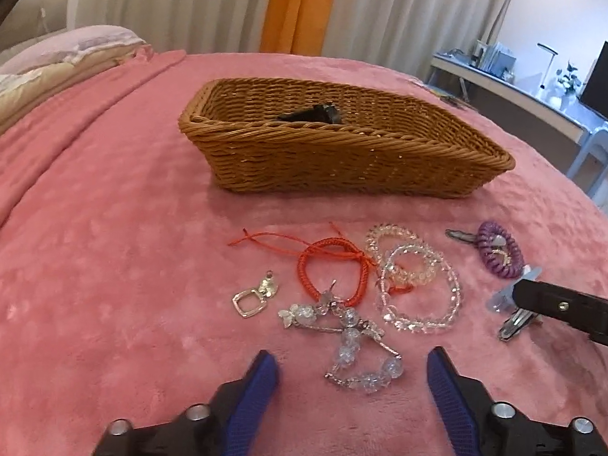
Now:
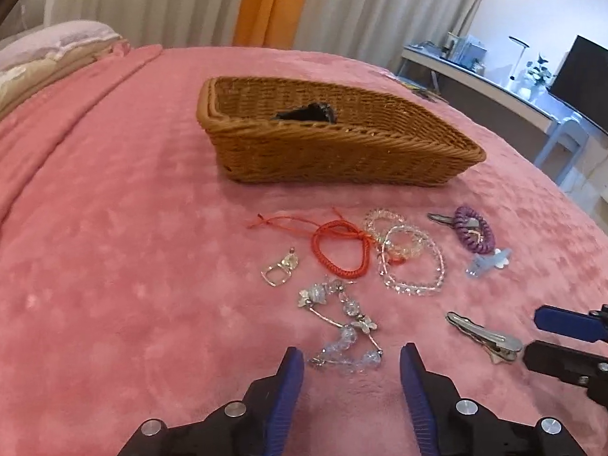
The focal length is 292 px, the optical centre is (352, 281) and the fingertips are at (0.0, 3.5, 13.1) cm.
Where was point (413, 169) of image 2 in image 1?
[431, 178]
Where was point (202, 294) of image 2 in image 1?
[167, 319]
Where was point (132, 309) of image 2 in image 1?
[96, 329]
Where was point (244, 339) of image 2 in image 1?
[203, 379]
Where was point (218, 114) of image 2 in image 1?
[199, 116]
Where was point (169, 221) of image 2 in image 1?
[148, 235]
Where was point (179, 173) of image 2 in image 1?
[169, 181]
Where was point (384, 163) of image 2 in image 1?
[396, 170]
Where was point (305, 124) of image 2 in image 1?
[296, 124]
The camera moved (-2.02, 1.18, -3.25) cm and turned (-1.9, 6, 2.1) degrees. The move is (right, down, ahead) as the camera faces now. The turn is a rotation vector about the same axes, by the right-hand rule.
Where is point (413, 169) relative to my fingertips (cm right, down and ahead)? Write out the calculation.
Match in image 1: (431, 178)
Lens distortion: small
Without the rotation = (431, 178) rotated by (1.9, -6, -2.1) degrees = (396, 167)
Parallax in x = 396 - 413 = -17 px
Pixels from centre = 396 - 352 = 44 px
Depth = (focal length * move right - pixels from centre * move ahead) / parallax = (292 * (-2.02) - 44 * (-3.25)) / (-17) = (-589.84 - (-143)) / (-17) = -446.84 / (-17) = 26.3 cm
Right of the camera ~ 5.9 cm
Down from the camera ~ -10.8 cm
Offset = (right, down, depth) - fingertips = (5.9, -10.8, 26.3) - (0.0, 3.5, 13.1) = (5.9, -14.3, 13.2) cm
If I closed now, would that point be between the fingertips? no
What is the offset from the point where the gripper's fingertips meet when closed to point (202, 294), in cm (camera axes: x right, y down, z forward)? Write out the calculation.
Match in image 1: (167, 319)
Lens distortion: too large to triangulate
Depth ~ 14.2 cm
Right of the camera ~ -8.1 cm
Down from the camera ~ 0.7 cm
Offset = (right, down, depth) - fingertips = (-8.1, 0.7, 14.2) - (0.0, 3.5, 13.1) = (-8.1, -2.8, 1.1) cm
If I closed now, would that point be between the fingertips? no
